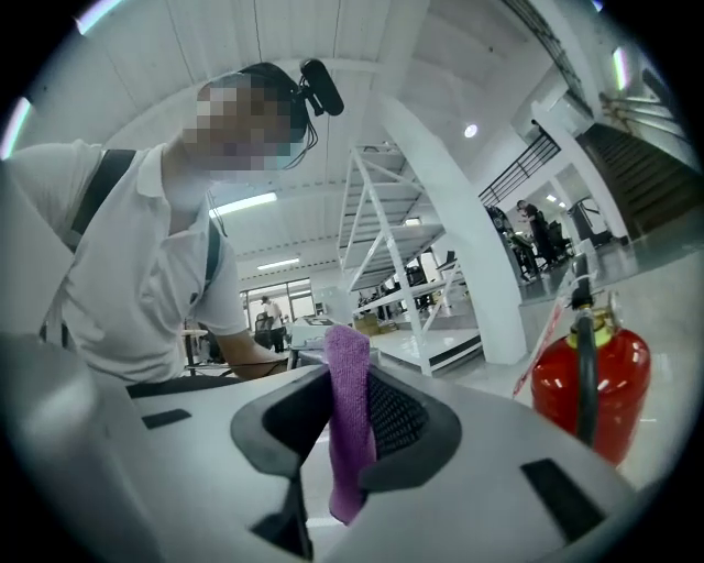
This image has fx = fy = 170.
depth from camera for point 245,286
Use metres. No need to be exact. Number only.
Answer:
5.5
What is the Euclidean distance between point 263,236 and point 385,339? Use metres. No need to be exact. Number only.
Answer:
3.6
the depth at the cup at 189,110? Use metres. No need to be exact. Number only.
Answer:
Not in this picture.
